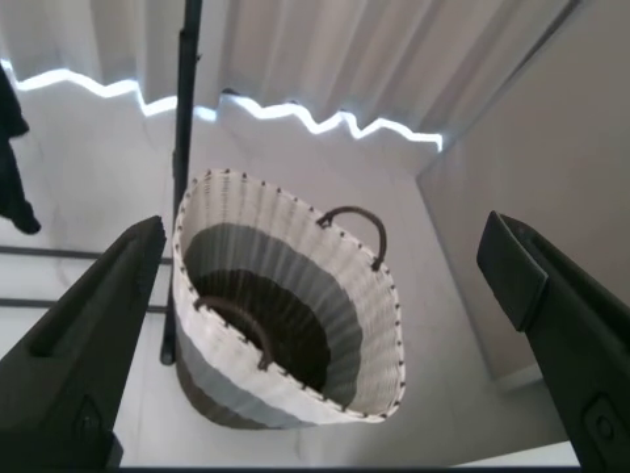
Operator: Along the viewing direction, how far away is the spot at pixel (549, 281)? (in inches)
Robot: Maybe 6.2 inches.
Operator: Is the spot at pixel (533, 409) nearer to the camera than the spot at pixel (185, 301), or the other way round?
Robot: The closer one is the spot at pixel (185, 301).
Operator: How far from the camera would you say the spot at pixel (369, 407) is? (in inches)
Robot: The spot at pixel (369, 407) sits about 28.1 inches away.
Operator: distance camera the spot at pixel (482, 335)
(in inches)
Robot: The spot at pixel (482, 335) sits about 52.2 inches away.
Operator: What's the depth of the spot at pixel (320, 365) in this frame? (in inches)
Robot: The spot at pixel (320, 365) sits about 38.4 inches away.
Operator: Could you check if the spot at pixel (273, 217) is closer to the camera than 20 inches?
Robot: nope
